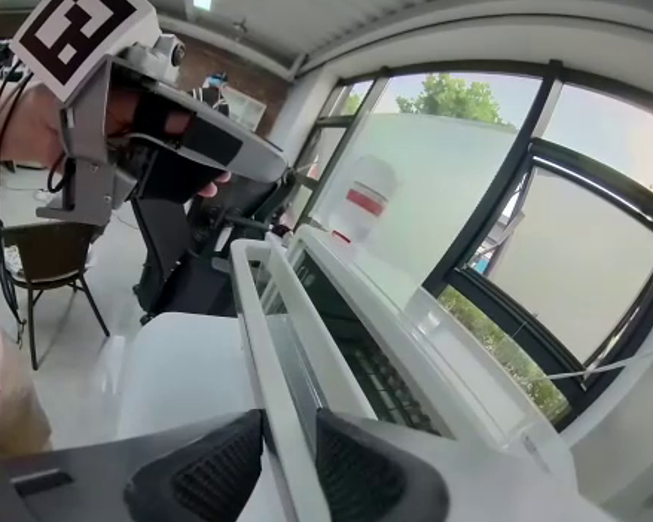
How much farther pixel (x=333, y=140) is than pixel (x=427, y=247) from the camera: 1.16 meters.
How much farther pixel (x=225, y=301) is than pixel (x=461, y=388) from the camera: 0.56 meters.
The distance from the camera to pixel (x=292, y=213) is 2.90 meters.
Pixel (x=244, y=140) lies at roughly 0.13 meters from the camera.
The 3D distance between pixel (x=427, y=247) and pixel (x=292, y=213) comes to 1.92 meters.
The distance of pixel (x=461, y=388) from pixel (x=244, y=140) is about 0.21 meters.
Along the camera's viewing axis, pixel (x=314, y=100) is 2.74 meters out.
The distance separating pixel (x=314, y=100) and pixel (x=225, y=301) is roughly 3.06 meters.
